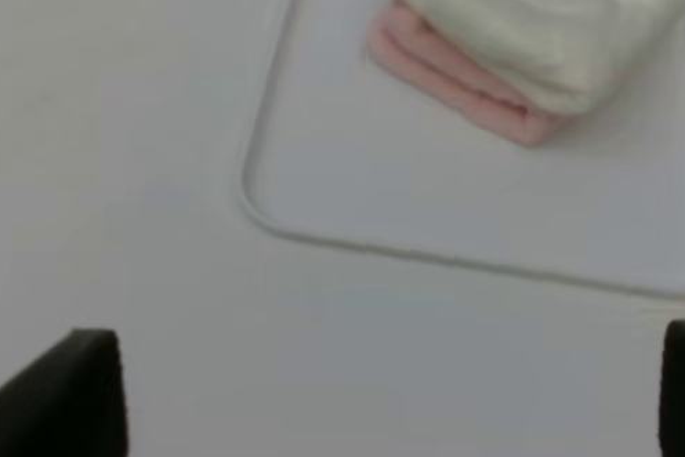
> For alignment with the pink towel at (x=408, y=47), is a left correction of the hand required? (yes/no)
No.
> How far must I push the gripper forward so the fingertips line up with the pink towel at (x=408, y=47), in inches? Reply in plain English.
Only counting the approach direction, the pink towel at (x=408, y=47) is forward of the fingertip plane by 14.4 in.
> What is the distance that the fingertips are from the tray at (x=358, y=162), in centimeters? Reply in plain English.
From the fingertips, the distance to the tray at (x=358, y=162) comes to 34.3 cm.
